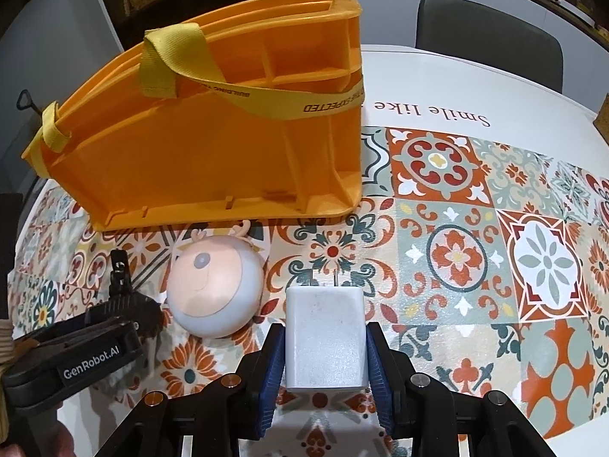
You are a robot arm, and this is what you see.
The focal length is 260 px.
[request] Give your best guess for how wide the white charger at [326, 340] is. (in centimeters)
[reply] The white charger at [326, 340]: about 3.5 centimeters.
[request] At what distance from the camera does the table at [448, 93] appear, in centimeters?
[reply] 27.9 centimeters or so.
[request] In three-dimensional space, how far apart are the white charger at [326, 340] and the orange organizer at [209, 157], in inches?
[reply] approx 5.2 inches
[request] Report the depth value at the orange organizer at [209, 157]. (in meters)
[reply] The depth is 0.149 meters.
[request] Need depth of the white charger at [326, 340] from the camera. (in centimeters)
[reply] It's about 11.0 centimeters away.
